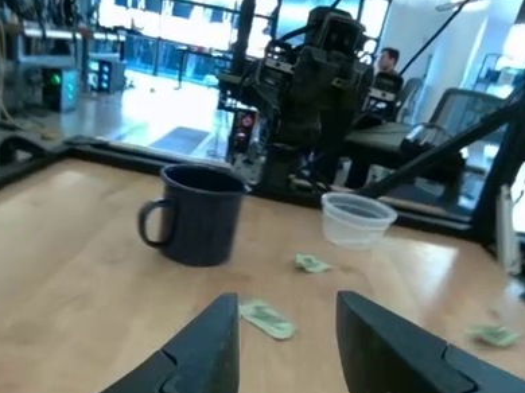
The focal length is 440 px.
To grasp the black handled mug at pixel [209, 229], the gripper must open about 10.0 cm.
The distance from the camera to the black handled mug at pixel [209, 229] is 47.6 cm.
